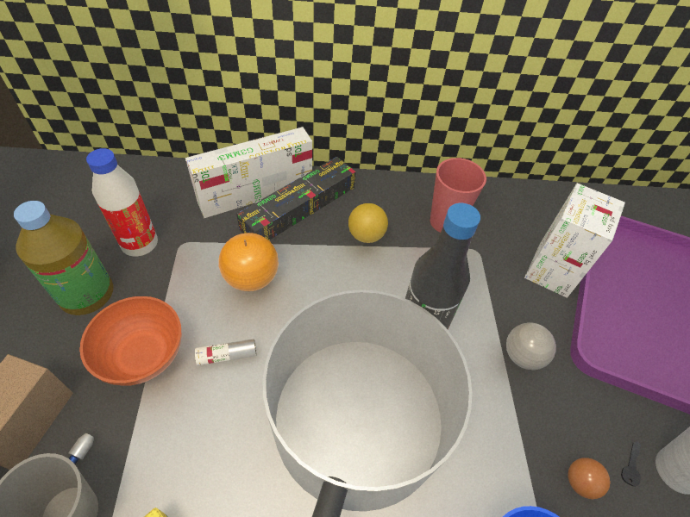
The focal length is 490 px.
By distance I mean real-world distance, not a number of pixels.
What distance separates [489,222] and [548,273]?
0.424 ft

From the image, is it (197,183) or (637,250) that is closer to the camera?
(197,183)

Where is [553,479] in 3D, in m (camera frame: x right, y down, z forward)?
(0.227, 0.241, 0.530)

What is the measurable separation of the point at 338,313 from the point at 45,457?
1.021 ft

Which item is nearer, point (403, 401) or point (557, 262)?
point (403, 401)

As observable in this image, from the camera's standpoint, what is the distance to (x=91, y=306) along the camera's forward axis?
0.613 m

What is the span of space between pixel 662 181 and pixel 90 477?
1.059m

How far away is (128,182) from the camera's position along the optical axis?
59.4 centimetres

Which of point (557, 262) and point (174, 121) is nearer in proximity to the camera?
point (557, 262)

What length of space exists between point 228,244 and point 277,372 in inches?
7.28

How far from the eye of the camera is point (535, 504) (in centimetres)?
51.4

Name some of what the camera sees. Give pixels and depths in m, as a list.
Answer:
- battery (225, 351): 0.577 m
- box (575, 239): 0.598 m
- plug (81, 447): 0.510 m
- bowl (131, 340): 0.596 m

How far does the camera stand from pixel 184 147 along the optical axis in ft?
3.016

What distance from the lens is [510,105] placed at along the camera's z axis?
82.3 cm

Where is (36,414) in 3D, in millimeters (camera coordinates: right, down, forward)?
(-321, 162, 507)

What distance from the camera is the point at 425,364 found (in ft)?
1.873

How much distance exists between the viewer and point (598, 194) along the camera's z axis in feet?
2.016

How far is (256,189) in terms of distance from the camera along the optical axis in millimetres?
726
